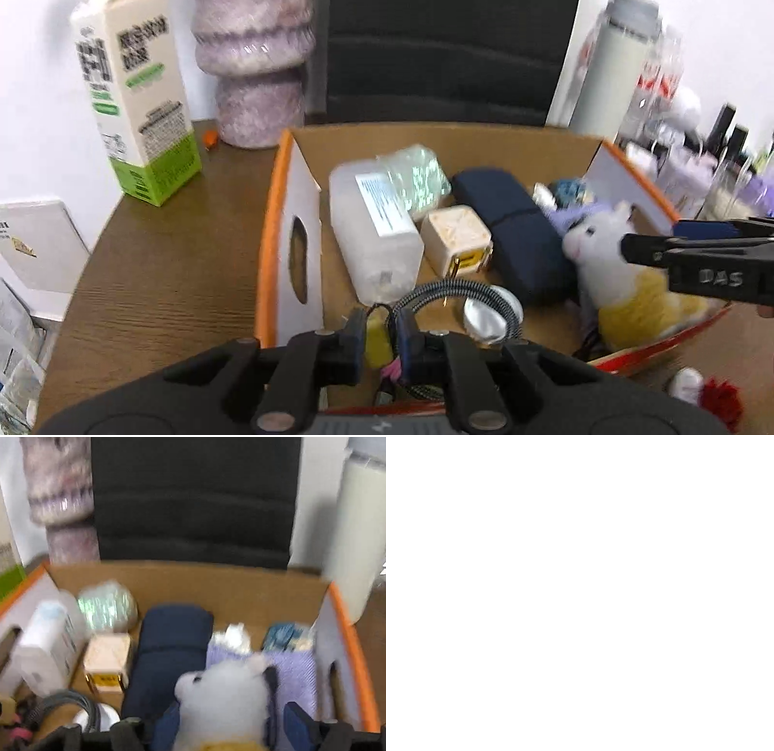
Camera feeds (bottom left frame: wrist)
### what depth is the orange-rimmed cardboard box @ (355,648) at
That's 17.5 centimeters.

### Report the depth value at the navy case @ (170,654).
Maybe 22.7 centimeters.

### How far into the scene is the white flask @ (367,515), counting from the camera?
23.0 centimeters or so.

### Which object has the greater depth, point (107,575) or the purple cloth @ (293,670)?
Farther: point (107,575)

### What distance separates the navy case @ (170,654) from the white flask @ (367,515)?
Around 22.0 centimeters.

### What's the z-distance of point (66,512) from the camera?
36.0 centimeters or so.

